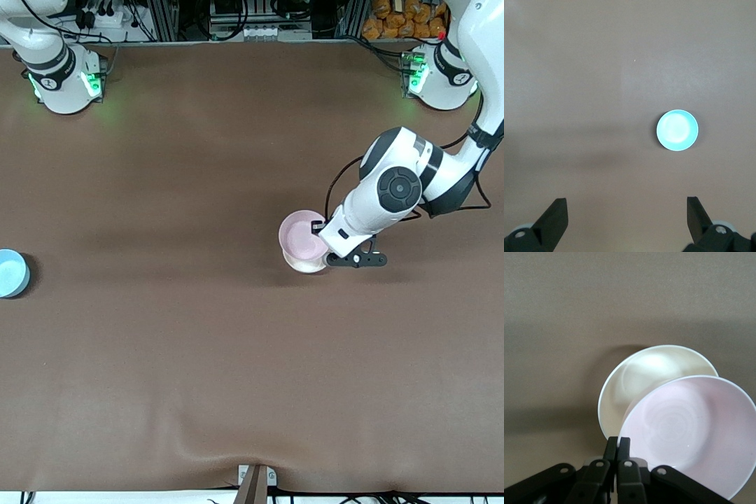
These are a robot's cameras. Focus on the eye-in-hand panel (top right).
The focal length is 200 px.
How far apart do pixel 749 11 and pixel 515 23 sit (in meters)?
0.684

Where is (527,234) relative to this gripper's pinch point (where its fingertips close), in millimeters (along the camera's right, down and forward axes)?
(-51, -4, -56)

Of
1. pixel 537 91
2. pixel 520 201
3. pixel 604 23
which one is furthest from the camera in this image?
pixel 520 201

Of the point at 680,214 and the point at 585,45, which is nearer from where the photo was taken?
the point at 585,45

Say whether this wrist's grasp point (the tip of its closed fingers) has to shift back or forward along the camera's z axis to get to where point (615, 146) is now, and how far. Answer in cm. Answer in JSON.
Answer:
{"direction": "forward", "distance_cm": 48.0}

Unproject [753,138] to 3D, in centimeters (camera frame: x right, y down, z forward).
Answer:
(38.5, 3.9, 61.1)

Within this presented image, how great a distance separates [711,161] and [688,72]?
289 millimetres

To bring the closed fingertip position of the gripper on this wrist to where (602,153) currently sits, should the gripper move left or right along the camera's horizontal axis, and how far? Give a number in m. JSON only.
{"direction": "left", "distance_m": 0.086}

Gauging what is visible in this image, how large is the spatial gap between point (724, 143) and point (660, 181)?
233 mm

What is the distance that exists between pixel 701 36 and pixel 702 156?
1.187 feet

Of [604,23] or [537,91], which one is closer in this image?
[604,23]

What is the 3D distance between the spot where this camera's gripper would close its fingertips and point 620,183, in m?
0.511

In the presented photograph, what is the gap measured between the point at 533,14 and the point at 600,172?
20.16 inches

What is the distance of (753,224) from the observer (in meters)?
0.648

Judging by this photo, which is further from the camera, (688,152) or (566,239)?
(566,239)

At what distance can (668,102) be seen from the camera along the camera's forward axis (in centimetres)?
61.5

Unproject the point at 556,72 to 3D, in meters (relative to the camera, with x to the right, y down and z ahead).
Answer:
(-0.221, -0.161, 0.626)

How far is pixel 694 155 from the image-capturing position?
2.070 feet

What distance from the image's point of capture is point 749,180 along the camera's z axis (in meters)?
0.629

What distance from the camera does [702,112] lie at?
0.612m

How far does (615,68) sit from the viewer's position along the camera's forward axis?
2.009 feet

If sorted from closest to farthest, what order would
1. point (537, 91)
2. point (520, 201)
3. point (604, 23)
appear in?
point (604, 23) < point (537, 91) < point (520, 201)

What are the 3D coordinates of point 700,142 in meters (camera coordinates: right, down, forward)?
(0.221, 0.052, 0.624)

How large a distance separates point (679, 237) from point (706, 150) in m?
0.310

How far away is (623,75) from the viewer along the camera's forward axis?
61.3cm

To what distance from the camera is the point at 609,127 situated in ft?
2.090

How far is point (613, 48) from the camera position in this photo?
605mm
